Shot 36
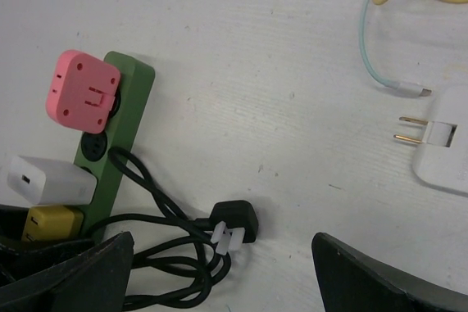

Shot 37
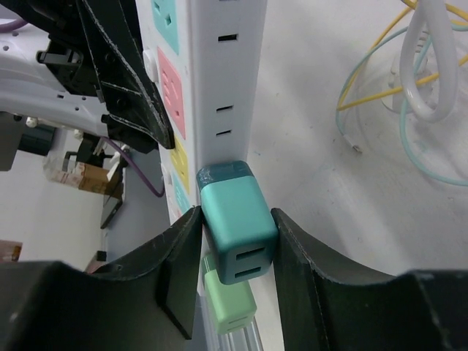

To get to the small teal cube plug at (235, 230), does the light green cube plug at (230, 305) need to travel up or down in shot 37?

Up

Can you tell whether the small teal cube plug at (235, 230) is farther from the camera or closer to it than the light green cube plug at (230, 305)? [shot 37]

Closer

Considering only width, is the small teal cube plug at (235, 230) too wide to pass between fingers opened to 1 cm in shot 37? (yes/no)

Yes

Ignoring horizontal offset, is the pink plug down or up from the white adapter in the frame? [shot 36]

Up

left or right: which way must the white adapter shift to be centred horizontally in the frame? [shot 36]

Right

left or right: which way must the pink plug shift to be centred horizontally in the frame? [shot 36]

Right

